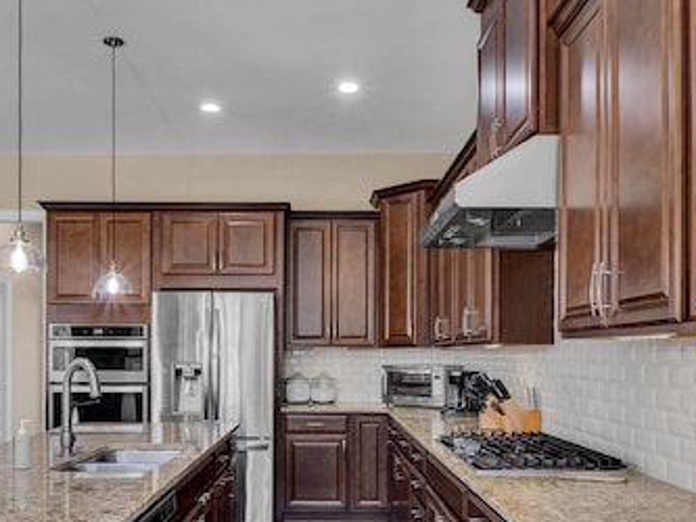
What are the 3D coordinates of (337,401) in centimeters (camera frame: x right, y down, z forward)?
(-9, 120, 575)

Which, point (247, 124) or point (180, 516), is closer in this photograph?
point (180, 516)

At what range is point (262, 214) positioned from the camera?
5459 mm

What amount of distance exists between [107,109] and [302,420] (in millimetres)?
2656

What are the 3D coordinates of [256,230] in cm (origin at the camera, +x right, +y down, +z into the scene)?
(-72, -22, 544)

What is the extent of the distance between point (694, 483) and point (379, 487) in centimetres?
343

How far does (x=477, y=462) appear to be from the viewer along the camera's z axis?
2.45 m

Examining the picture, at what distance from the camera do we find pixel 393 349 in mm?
5896

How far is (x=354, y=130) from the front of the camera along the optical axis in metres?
5.44

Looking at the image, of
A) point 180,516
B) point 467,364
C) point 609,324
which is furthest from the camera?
point 467,364

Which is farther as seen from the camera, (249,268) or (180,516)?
(249,268)

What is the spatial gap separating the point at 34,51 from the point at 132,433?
2194 mm

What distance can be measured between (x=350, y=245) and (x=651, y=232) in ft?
13.3

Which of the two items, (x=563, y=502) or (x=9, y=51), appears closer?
(x=563, y=502)

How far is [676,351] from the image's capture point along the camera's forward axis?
86.8 inches

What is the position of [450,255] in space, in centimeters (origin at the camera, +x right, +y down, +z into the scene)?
(67, -2, 463)

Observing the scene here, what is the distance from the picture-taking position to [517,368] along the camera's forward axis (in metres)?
4.03

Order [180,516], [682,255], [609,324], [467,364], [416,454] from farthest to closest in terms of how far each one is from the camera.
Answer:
1. [467,364]
2. [416,454]
3. [180,516]
4. [609,324]
5. [682,255]

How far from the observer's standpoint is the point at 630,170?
5.78 ft

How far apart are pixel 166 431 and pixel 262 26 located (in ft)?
7.21

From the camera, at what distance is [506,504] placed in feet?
6.24

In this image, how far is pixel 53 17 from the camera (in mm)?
3547

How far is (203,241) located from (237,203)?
0.39m
